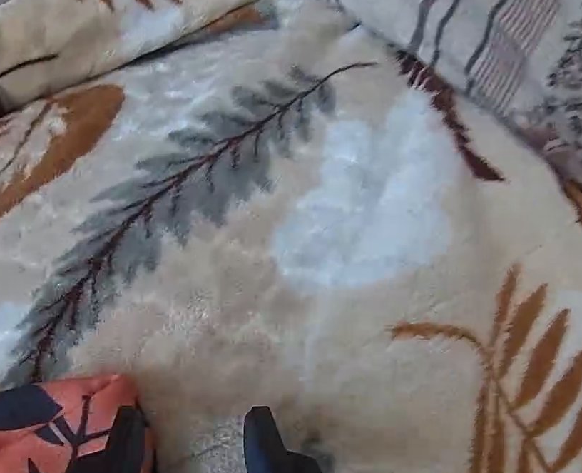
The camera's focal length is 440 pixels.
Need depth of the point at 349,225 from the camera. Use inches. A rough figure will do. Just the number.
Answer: 7
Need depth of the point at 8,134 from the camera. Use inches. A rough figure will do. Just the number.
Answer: 9
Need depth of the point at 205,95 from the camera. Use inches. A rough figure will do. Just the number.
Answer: 9
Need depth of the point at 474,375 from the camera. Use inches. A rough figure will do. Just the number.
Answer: 5
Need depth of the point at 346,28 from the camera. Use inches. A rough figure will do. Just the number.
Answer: 11
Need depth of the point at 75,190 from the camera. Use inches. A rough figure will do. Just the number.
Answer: 7
